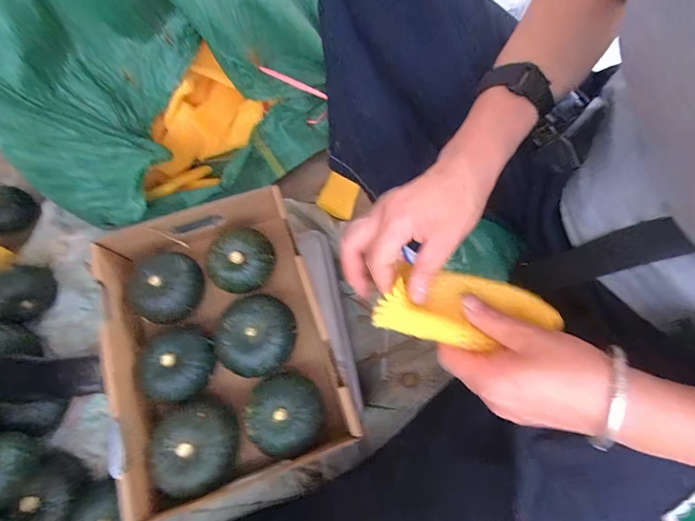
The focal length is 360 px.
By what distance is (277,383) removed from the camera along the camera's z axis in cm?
44.2

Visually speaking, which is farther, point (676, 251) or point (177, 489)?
point (177, 489)

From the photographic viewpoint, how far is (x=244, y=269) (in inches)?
18.69

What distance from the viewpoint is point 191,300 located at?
48.2 cm

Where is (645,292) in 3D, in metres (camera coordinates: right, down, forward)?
(0.239, 0.026, 0.285)

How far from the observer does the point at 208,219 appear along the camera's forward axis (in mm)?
518

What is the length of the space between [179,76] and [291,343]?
515 mm

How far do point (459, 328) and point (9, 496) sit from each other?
0.597 meters

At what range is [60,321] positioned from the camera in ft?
1.898

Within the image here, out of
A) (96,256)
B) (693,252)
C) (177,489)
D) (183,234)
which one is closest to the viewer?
(693,252)

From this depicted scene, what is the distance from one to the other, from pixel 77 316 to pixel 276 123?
0.475m

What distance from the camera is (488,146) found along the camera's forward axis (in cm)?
27.6

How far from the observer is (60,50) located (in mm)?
525

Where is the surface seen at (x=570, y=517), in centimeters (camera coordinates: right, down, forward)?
(16.4, 19.0, 26.1)

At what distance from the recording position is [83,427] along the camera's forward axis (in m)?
0.530

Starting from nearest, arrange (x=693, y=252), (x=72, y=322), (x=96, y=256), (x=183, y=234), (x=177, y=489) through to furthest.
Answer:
(x=693, y=252)
(x=177, y=489)
(x=96, y=256)
(x=183, y=234)
(x=72, y=322)

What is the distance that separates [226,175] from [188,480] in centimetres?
45.0

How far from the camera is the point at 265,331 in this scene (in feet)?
1.459

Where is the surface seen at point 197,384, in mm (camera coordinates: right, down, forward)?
(-186, 154, 442)

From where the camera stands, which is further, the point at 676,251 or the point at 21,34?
the point at 21,34

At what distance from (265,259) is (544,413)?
36.4 centimetres

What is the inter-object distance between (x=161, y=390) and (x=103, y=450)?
20.7 cm

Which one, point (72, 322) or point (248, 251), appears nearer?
point (248, 251)
